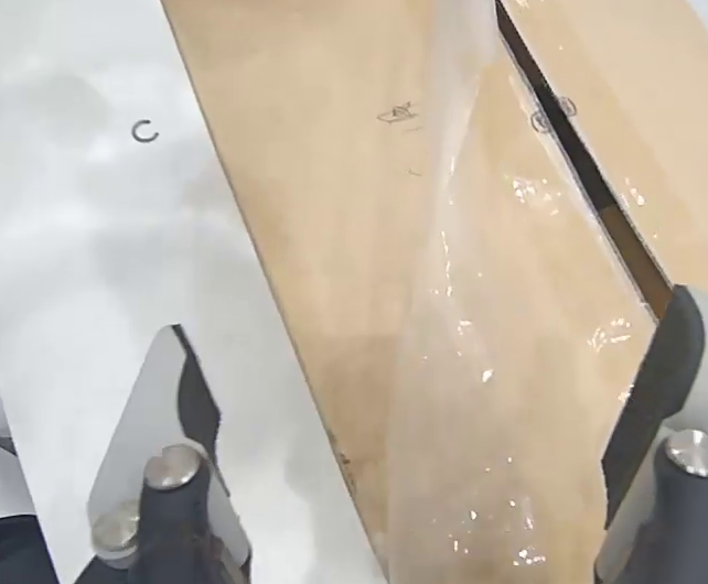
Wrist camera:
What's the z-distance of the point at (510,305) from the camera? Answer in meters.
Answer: 0.181 meters, roughly.
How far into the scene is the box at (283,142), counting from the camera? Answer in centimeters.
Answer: About 20.4 centimeters.
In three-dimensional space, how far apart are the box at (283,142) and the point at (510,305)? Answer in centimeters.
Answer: They're about 10.3 centimeters apart.
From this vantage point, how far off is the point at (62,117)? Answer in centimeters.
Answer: Its depth is about 39.5 centimeters.
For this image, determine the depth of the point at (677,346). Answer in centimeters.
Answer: 8.0 centimeters or so.
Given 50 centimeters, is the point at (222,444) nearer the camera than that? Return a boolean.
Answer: true
